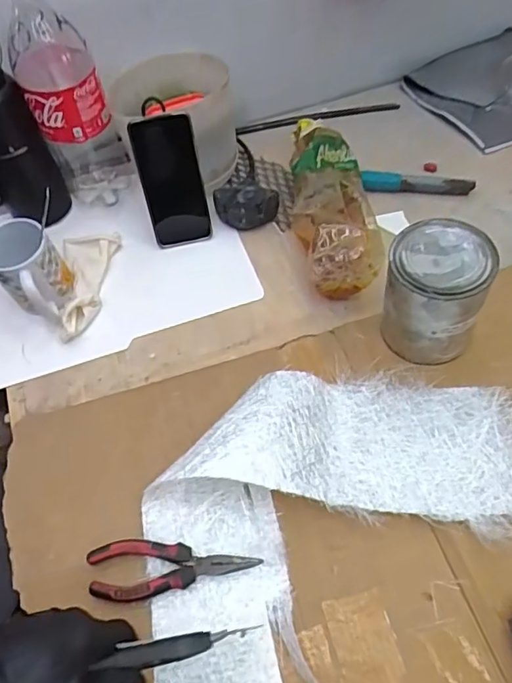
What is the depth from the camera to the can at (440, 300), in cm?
58.0
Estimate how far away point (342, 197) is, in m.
0.676
